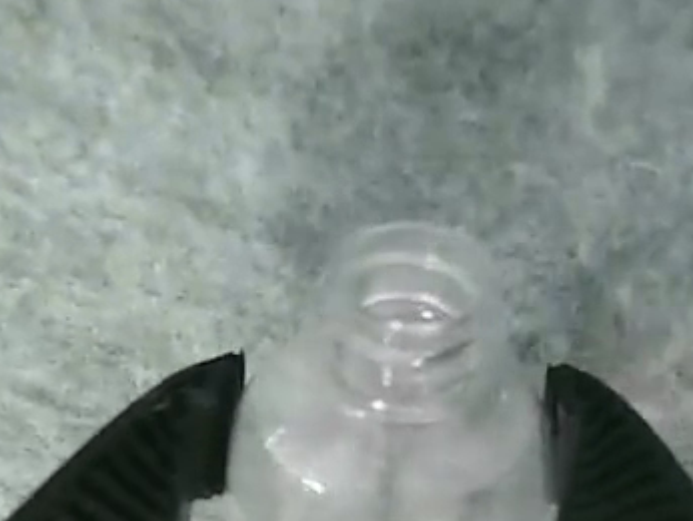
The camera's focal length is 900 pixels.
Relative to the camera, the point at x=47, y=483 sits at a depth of 10 cm.
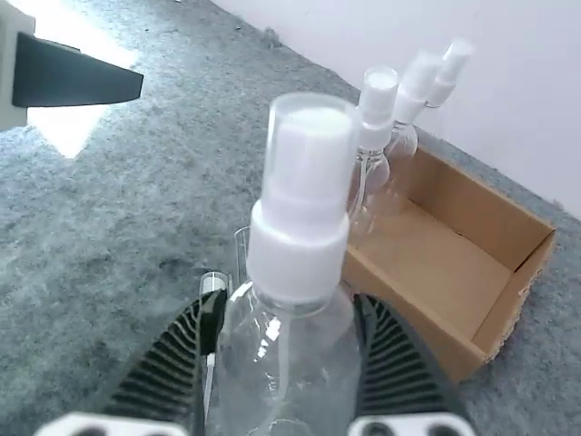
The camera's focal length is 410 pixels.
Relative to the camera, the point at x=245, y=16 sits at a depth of 62 cm.
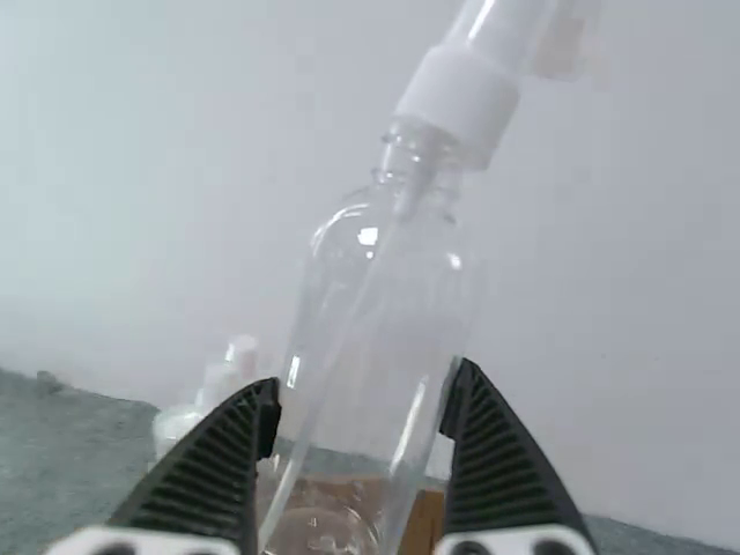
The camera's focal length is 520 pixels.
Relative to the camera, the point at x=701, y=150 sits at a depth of 38 cm.
